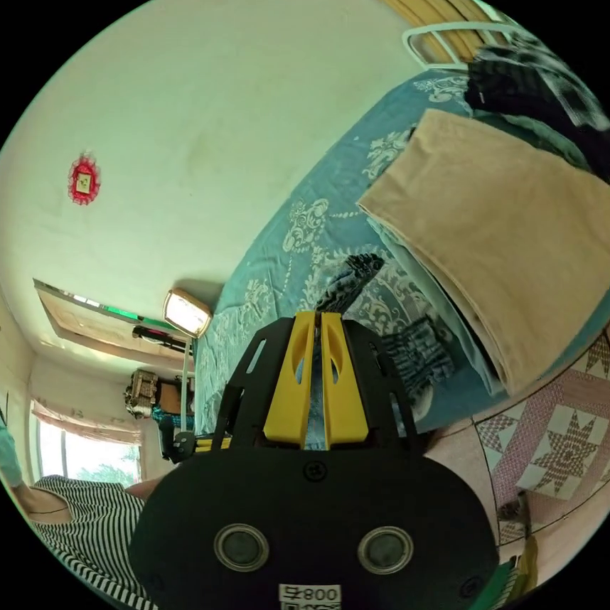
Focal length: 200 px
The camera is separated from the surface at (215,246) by 1.112 metres.
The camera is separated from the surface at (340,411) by 0.064 metres.
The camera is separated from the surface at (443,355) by 0.229 metres.
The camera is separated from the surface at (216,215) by 0.957 metres.
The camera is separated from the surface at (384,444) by 0.051 metres.
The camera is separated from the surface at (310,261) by 0.603 metres.
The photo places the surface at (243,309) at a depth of 0.945 metres.
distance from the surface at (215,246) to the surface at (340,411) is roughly 1.249 metres
